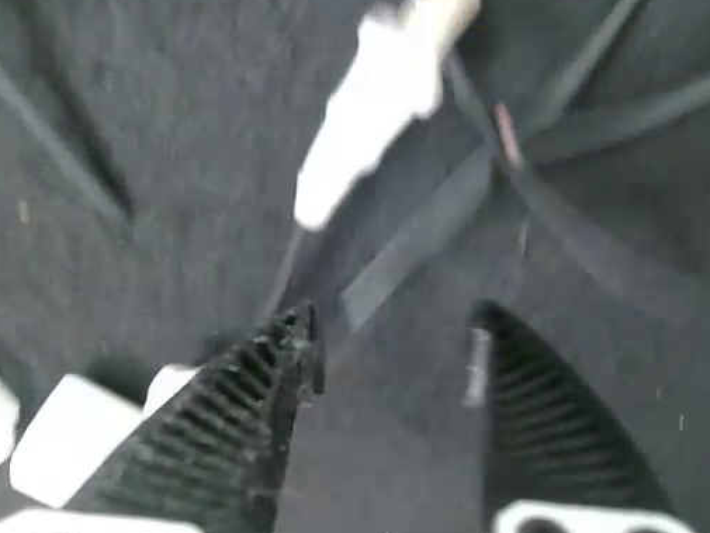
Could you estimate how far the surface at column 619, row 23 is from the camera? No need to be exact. 5 in
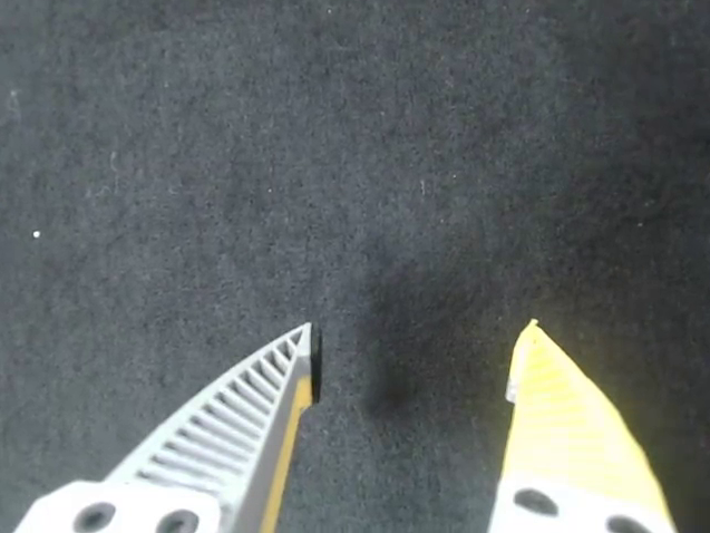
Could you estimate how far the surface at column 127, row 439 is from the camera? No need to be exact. 6 in
